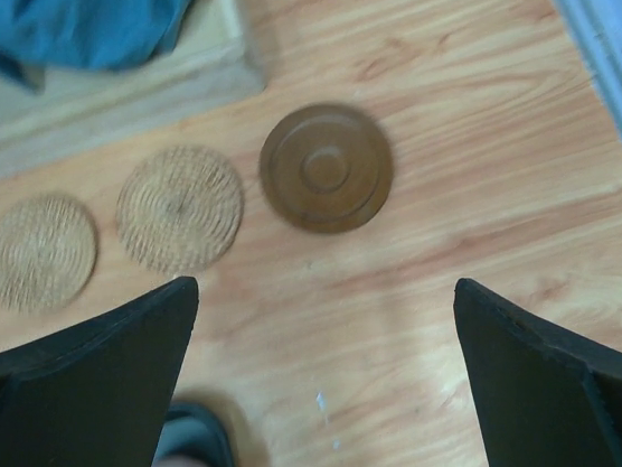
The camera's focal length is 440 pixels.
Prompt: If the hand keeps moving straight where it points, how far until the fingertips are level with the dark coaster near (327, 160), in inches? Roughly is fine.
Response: 8

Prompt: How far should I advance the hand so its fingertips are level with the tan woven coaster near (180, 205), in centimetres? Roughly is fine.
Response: 17

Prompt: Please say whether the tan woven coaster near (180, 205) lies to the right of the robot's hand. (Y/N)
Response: N

